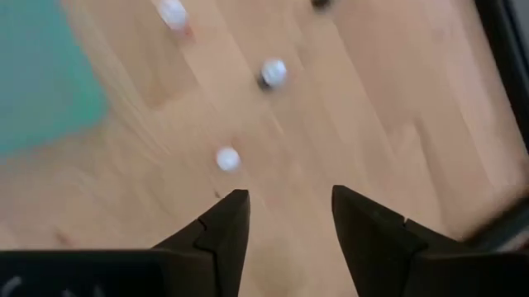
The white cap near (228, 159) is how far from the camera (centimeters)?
about 24.0 cm
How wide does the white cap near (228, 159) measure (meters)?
about 0.021 m
